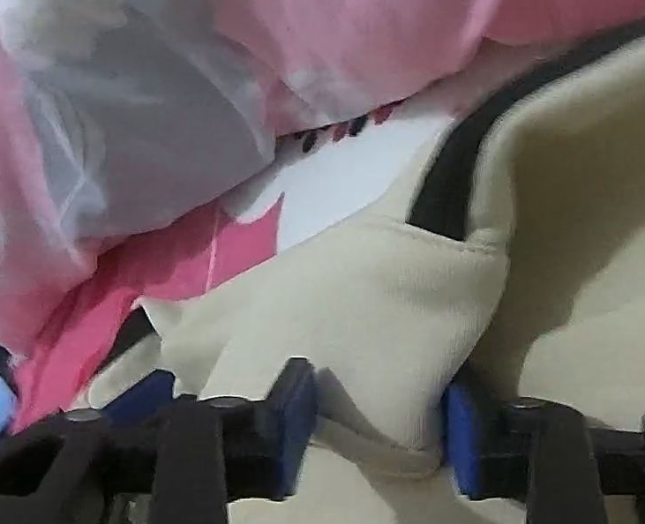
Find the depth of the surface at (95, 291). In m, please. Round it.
0.47 m.
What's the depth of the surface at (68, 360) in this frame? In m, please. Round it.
0.47 m.
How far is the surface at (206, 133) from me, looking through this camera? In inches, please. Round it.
12 in.
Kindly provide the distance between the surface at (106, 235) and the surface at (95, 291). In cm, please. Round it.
12 cm.
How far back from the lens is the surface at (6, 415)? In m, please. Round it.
0.55 m.
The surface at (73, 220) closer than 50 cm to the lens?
Yes.
